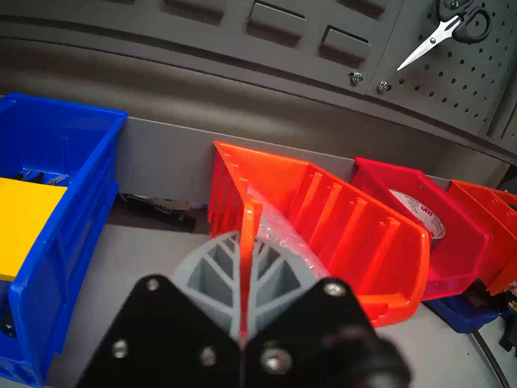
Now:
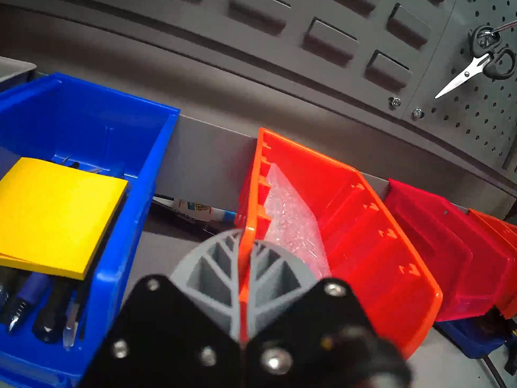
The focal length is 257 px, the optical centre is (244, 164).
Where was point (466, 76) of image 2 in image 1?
[433, 43]
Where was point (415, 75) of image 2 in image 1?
[375, 47]
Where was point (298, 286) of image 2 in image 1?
on the gripper
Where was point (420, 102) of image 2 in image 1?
[385, 74]
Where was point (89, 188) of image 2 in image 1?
[43, 200]
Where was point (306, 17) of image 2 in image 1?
[245, 1]
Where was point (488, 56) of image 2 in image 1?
[457, 19]
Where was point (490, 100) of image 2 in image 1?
[467, 65]
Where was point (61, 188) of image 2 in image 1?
[19, 203]
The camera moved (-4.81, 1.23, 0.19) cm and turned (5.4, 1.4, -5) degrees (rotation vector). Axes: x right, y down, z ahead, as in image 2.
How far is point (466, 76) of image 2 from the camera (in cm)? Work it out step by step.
Match in image 1: (433, 43)
Lens distortion: too large to triangulate
Depth ≈ 23.6 cm
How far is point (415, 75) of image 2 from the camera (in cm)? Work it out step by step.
Match in image 1: (375, 47)
Lens distortion: too large to triangulate
Depth ≈ 25.9 cm
